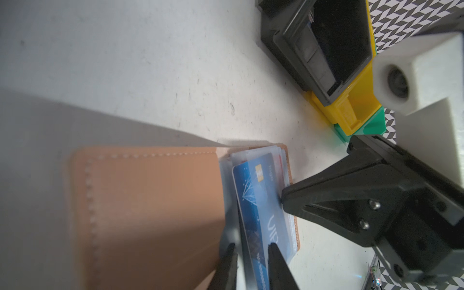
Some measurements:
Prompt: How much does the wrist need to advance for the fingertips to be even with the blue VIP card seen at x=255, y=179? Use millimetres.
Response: It's 37mm.

